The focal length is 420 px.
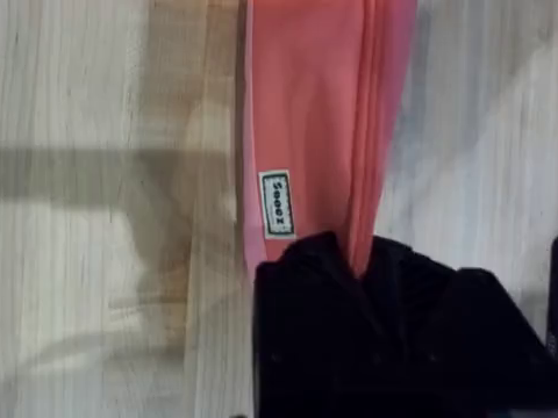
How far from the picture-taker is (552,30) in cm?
35.3

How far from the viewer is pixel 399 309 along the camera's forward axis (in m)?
0.150

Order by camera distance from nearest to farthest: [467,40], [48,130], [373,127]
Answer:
1. [373,127]
2. [48,130]
3. [467,40]

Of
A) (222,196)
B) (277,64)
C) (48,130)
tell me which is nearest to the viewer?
(277,64)

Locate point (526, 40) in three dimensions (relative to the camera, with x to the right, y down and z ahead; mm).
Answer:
(189, -130, 344)

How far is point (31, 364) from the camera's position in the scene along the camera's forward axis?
22.3 cm

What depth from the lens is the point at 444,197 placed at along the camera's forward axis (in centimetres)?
31.9

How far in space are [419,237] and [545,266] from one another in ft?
0.398

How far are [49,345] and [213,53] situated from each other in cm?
19.4

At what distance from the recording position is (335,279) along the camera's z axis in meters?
0.159

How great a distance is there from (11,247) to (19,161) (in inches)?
1.85

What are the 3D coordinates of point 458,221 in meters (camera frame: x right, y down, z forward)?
(0.131, 0.009, 0.323)

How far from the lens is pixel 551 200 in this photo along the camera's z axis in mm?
355

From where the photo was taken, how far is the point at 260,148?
20.7 centimetres

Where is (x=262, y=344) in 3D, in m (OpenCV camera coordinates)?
(-0.005, 0.041, 0.129)

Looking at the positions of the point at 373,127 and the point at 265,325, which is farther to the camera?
the point at 373,127

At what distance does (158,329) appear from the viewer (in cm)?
24.7

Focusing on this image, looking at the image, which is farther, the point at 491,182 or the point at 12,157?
the point at 491,182

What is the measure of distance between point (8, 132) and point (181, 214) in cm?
10.3

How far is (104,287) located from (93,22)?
0.494 feet

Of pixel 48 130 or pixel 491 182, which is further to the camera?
pixel 491 182

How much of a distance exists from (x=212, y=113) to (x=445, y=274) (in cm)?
16.1

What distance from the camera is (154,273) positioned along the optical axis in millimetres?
245
